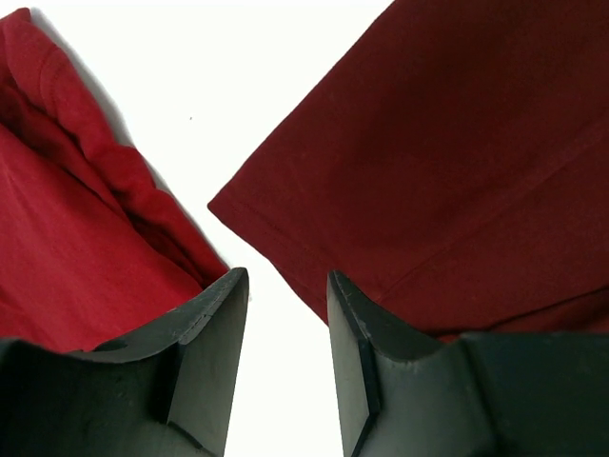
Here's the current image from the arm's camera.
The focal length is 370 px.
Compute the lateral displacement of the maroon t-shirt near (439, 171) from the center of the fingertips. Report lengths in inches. 3 inches right
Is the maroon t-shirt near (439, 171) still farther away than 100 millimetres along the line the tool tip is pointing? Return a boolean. false
